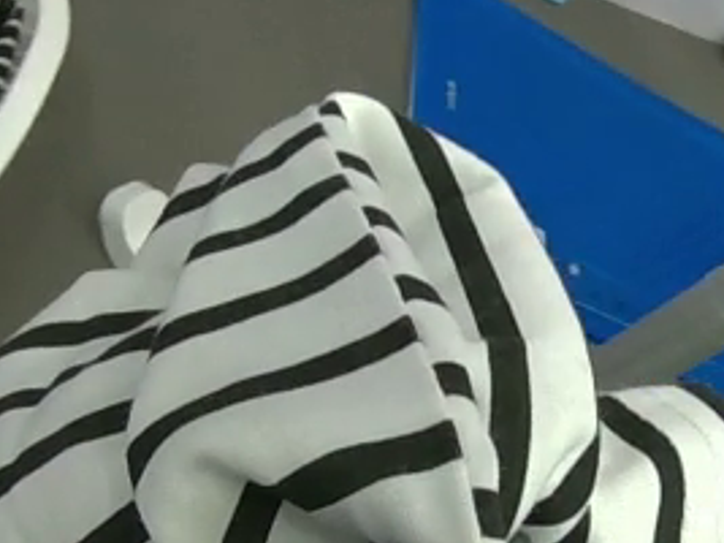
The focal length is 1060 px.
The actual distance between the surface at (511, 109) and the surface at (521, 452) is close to 588 mm.
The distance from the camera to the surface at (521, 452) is 129 mm.
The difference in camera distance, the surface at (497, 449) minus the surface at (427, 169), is -39 mm.
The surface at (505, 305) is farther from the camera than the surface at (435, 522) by 29 mm.
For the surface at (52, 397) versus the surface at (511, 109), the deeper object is the surface at (511, 109).
